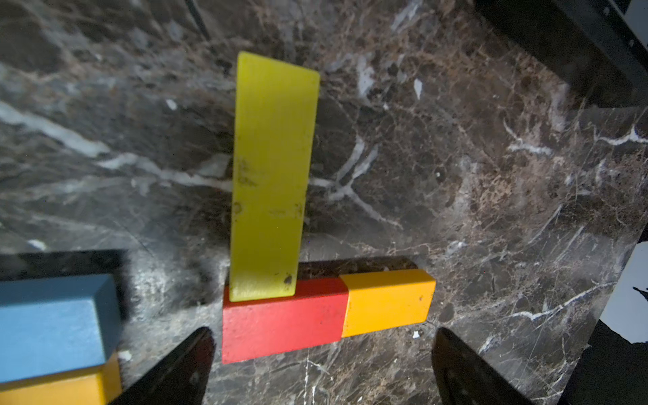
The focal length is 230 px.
**Which is at a greater distance from the camera, the spot at (292, 379) or the spot at (57, 242)? Return JSON.**
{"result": "spot at (292, 379)"}

**Determine the distance from the red block located at (280, 322) to the spot at (364, 292). Give it in centimetres. Return JSON.**
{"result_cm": 4.7}

**Which is farther from the spot the photo was taken from, the spot at (374, 72) or the spot at (339, 279)? Return JSON.**
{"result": "spot at (339, 279)"}

**How far is the spot at (57, 242) to the spot at (339, 279)? Give it in centimetres. Return JSON.**
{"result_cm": 12.0}

**Looking at this photo, is the spot at (359, 17) farther from the camera than the spot at (364, 292)? Return JSON.**
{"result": false}

**Along the viewing direction, how far away is the spot at (499, 60)? Give it in centimetres. Return JSON.**
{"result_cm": 12.9}

